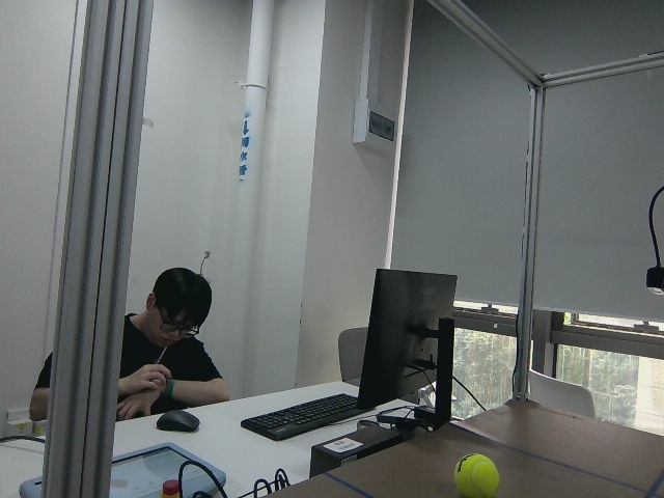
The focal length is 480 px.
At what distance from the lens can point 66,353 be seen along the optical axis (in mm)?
486

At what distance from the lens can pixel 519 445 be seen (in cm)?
99.8

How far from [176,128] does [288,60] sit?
0.728 m

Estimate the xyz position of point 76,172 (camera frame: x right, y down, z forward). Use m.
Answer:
(-0.262, -0.080, 0.492)

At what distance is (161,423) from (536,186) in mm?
1208

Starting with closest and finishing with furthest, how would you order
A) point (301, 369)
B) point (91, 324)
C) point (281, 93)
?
point (91, 324)
point (301, 369)
point (281, 93)

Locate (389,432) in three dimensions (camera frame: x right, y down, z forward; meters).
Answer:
(0.136, 0.428, 1.139)

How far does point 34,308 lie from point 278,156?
1408 mm

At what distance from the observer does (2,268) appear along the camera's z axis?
82.00 inches

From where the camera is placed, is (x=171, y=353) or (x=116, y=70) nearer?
(x=116, y=70)

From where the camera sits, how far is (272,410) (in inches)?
56.30

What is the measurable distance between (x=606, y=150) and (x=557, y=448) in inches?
77.65

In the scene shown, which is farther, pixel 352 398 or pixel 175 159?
pixel 175 159

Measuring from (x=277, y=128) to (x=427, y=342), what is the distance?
1.767 meters

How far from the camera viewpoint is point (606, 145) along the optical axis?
8.106 feet

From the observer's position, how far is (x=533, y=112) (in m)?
1.418

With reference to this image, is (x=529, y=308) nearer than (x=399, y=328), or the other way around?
(x=399, y=328)

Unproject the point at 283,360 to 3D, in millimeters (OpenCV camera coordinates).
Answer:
(-255, 579, 2543)

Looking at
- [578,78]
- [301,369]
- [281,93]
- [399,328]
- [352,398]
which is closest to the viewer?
[399,328]

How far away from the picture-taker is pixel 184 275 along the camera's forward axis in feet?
4.992

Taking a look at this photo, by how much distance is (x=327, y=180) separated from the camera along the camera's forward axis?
262.0 cm

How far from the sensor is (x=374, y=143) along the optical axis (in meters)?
2.858

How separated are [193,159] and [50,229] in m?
0.843
